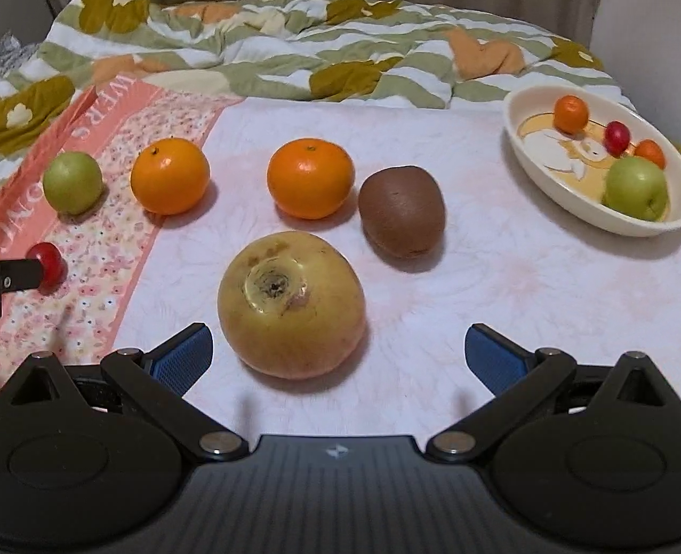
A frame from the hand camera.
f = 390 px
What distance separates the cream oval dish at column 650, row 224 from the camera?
approx. 0.21 meters
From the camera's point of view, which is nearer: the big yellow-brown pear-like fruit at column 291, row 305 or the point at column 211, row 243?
the big yellow-brown pear-like fruit at column 291, row 305
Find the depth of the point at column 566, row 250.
approx. 0.25 meters
